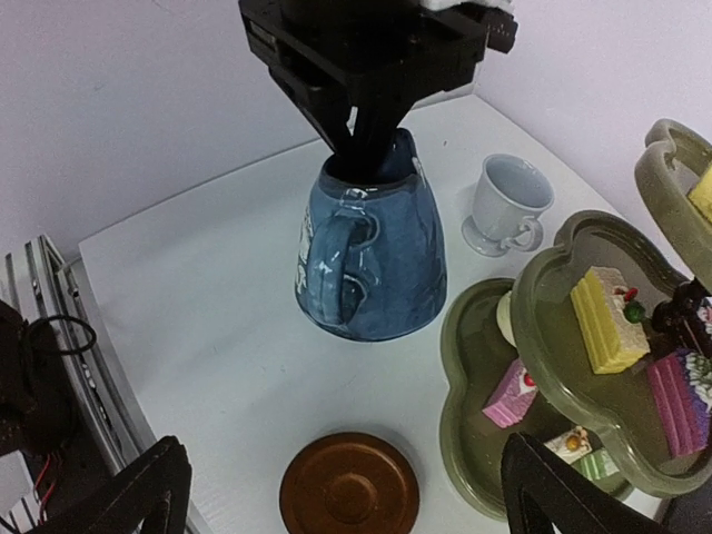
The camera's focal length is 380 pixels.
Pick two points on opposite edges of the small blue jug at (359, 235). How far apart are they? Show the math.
Physical span ≈ 7.3 cm
Edge pixels: (302, 235), (442, 235)
Span in pixels = 442 - 302 = 140 px
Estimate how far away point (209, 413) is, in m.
0.287
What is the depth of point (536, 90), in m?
0.573
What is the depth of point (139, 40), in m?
0.260
